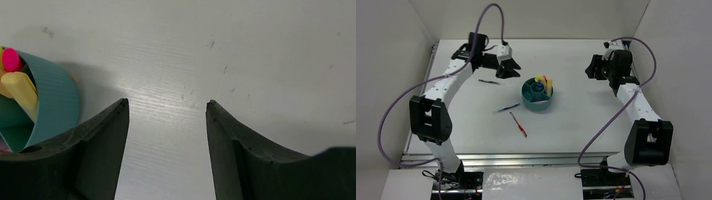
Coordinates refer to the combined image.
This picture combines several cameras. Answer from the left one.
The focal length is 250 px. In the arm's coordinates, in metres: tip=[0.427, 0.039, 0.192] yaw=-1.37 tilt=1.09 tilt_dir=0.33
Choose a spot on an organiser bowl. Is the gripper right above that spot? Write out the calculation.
Organiser bowl: at (57, 106)
Going straight down, the gripper lands at: (206, 115)
Offset right in the picture ≈ -0.168 m
Offset up in the picture ≈ 0.008 m
Picture right, in the arm's axes = (cos(yaw), sin(yaw)) = (cos(-1.37), sin(-1.37)) = (0.199, -0.980)
Picture up, in the arm's axes = (-sin(yaw), cos(yaw)) = (0.980, 0.199)
Move = offset right · picture right + offset up · picture up = -0.168 · (0.199, -0.980) + 0.008 · (0.980, 0.199) = (-0.026, 0.166) m
Goal = tip + move = (0.427, 0.039) + (-0.026, 0.166) = (0.401, 0.205) m
Length of the move = √((-0.026)² + 0.166²) = 0.168 m
Lined up (within 0.02 m)? 0.168 ≥ 0.02, so no
